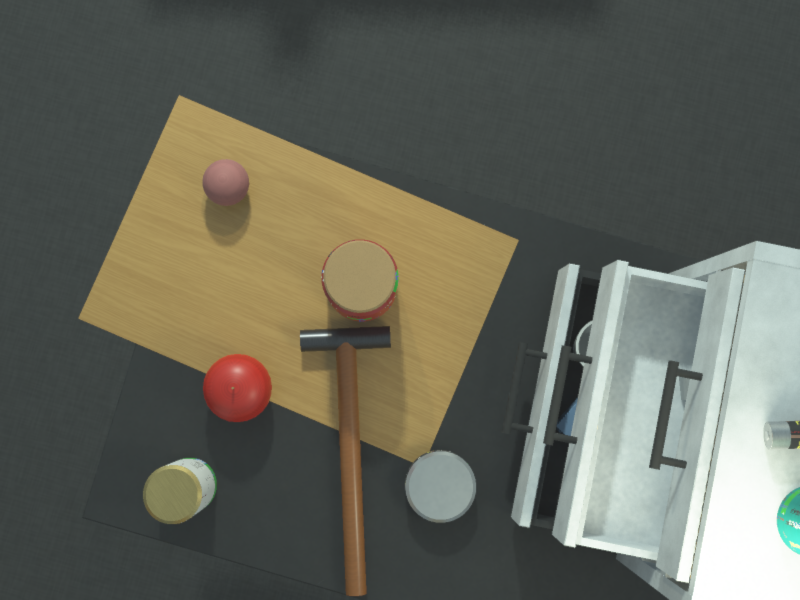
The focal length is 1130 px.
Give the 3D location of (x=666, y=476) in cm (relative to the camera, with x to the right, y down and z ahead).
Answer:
(29.9, 19.8, 126.7)

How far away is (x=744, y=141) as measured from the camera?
7.000 feet

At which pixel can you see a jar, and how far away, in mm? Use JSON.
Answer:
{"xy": [360, 280], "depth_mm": 1261}

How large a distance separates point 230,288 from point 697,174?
1085mm

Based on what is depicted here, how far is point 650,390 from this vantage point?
4.177 feet

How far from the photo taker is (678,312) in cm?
128.0

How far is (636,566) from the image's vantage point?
127.8cm

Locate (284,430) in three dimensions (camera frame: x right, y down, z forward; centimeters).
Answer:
(-14.2, 16.1, 138.7)

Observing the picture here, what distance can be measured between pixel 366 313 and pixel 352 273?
5.0 centimetres

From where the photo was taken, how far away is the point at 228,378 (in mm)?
1317

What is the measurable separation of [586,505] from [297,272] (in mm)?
459

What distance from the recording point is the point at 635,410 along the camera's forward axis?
4.171ft

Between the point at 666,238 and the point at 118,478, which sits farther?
the point at 666,238

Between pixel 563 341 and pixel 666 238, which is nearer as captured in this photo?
pixel 563 341

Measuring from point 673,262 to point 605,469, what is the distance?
299 mm

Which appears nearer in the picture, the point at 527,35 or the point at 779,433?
the point at 779,433

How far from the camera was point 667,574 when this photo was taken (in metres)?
1.159

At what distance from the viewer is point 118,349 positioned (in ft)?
6.848
